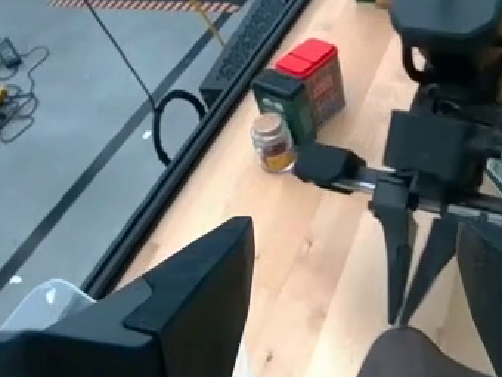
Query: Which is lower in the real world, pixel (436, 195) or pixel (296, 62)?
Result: Pixel (296, 62)
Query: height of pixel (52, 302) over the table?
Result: 66mm
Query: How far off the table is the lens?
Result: 373mm
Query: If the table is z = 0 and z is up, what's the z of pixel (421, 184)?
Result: 140mm
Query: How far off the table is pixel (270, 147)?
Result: 37mm
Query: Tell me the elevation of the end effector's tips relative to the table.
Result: 281mm
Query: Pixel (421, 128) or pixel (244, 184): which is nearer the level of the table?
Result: Pixel (244, 184)
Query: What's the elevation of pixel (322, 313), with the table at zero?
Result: 0mm
